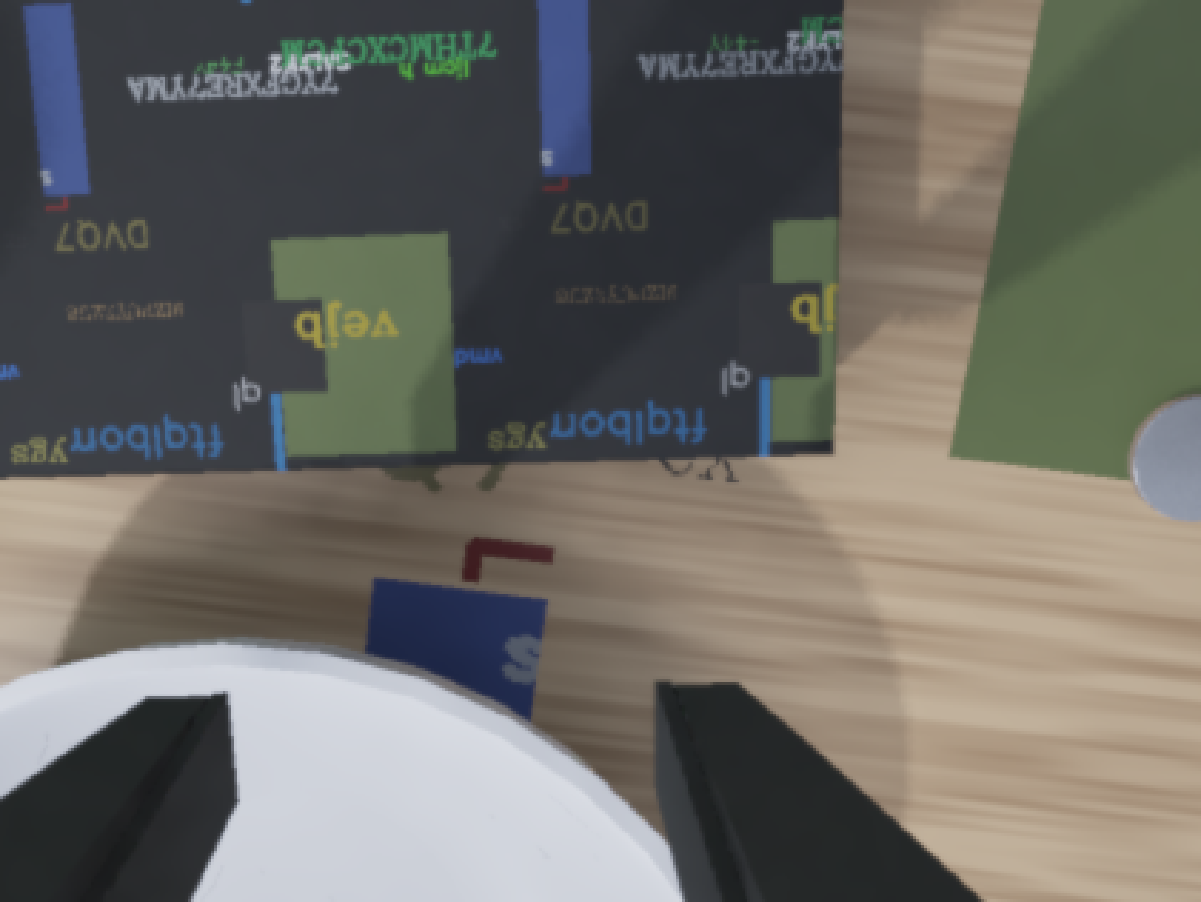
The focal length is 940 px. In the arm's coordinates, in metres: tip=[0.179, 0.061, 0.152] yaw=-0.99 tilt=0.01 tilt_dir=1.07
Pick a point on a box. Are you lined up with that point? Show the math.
Box: pixel (392, 189)
Going straight down, the gripper lands at: (470, 559)
Offset right in the picture ≈ -0.007 m
Offset up in the picture ≈ 0.064 m
Picture right, in the arm's axes = (cos(yaw), sin(yaw)) = (cos(-0.99), sin(-0.99)) = (0.549, -0.836)
Picture up, in the arm's axes = (-sin(yaw), cos(yaw)) = (0.836, 0.549)
Move = offset right · picture right + offset up · picture up = -0.007 · (0.549, -0.836) + 0.064 · (0.836, 0.549) = (0.050, 0.041) m
Target = tip + move = (0.179, 0.061) + (0.050, 0.041) = (0.229, 0.102) m
Length of the move = √(0.050² + 0.041²) = 0.065 m
Lined up (within 0.02 m)? 0.065 ≥ 0.02, so no
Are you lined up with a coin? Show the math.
Coin: pixel (1196, 458)
Going straight down, the gripper lands at: (470, 559)
Offset right in the picture ≈ 0.124 m
Offset up in the picture ≈ 0.016 m
Picture right, in the arm's axes = (cos(yaw), sin(yaw)) = (cos(-0.99), sin(-0.99)) = (0.549, -0.836)
Picture up, in the arm's axes = (-sin(yaw), cos(yaw)) = (0.836, 0.549)
Move = offset right · picture right + offset up · picture up = 0.124 · (0.549, -0.836) + 0.016 · (0.836, 0.549) = (0.081, -0.095) m
Target = tip + move = (0.179, 0.061) + (0.081, -0.095) = (0.260, -0.034) m
Length of the move = √(0.081² + (-0.095)²) = 0.125 m
Lined up (within 0.02 m)? 0.125 ≥ 0.02, so no
